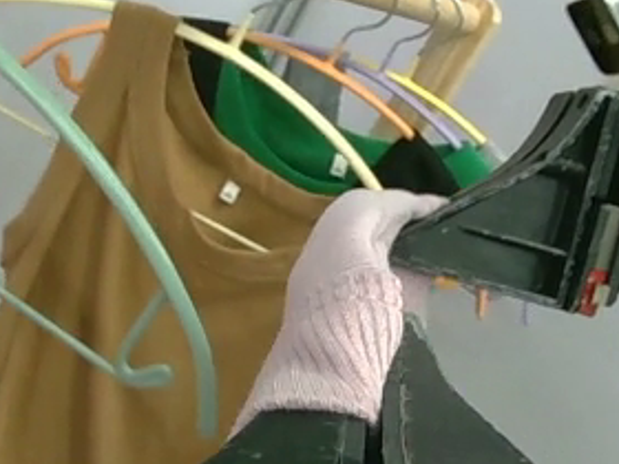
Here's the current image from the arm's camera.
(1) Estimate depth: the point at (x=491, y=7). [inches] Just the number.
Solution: 28.9
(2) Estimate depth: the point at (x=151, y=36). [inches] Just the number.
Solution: 21.6
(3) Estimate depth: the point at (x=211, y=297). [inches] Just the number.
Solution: 23.9
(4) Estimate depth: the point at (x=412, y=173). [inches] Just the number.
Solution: 26.0
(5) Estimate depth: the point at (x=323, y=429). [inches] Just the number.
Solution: 3.7
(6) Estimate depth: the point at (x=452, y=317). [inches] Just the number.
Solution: 37.5
